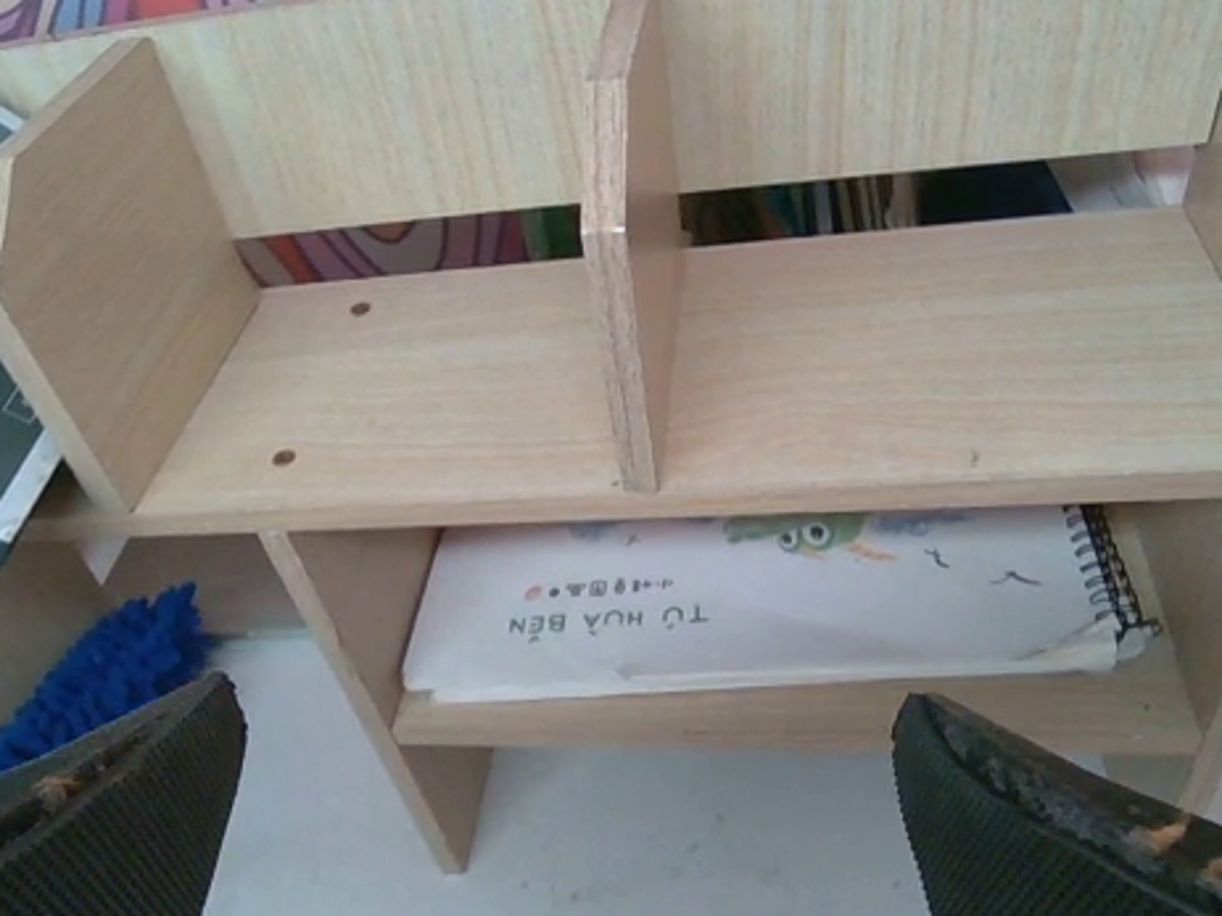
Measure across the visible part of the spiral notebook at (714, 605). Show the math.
Real size ≈ 28.9 cm
Edges: (418, 618), (1130, 587)
Apparent size = sqrt((1130 - 418)^2 + (618 - 587)^2) = 713 px
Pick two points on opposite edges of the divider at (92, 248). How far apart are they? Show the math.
Real size ≈ 11.3 cm
Edges: (37, 118), (174, 441)
Apparent size = sqrt((174 - 37)^2 + (441 - 118)^2) = 351 px
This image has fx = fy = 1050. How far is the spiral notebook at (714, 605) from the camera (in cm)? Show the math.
Distance = focal length * real size / apparent size = 1050 * 28.9 / 713 = 42.6 cm
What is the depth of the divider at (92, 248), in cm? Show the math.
Distance = focal length * real size / apparent size = 1050 * 11.3 / 351 = 33.8 cm
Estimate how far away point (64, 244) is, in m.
0.330
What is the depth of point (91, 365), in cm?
34.3
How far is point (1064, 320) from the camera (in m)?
0.342
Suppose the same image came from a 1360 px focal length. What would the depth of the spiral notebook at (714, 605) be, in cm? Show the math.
Distance = focal length * real size / apparent size = 1360 * 28.9 / 713 = 55.1 cm
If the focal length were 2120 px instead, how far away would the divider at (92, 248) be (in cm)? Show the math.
Distance = focal length * real size / apparent size = 2120 * 11.3 / 351 = 68.3 cm
